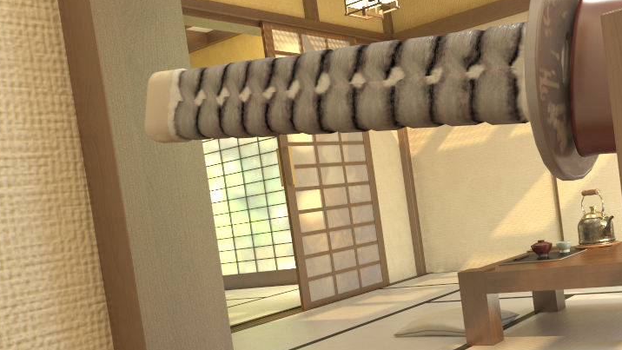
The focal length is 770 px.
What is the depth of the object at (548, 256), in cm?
380.7
